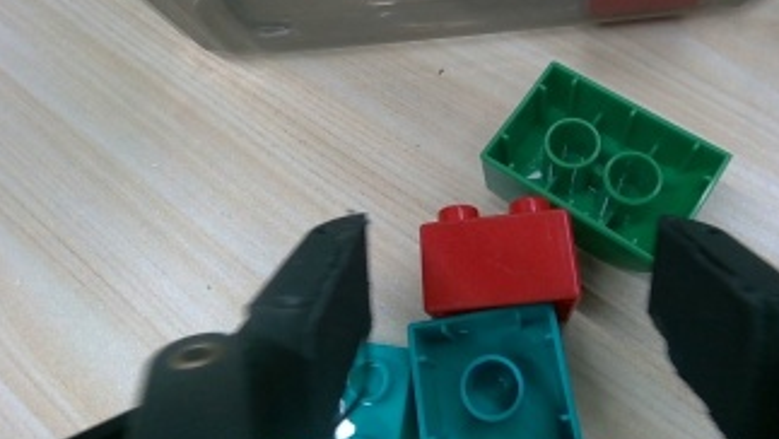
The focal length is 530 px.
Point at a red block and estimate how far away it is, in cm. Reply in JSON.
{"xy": [500, 264], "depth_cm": 10.8}
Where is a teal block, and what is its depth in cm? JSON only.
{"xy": [495, 394], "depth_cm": 11.1}
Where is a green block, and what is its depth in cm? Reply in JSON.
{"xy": [606, 165], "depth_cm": 12.9}
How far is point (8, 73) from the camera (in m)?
0.18
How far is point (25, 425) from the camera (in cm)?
14.0
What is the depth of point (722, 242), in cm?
8.2
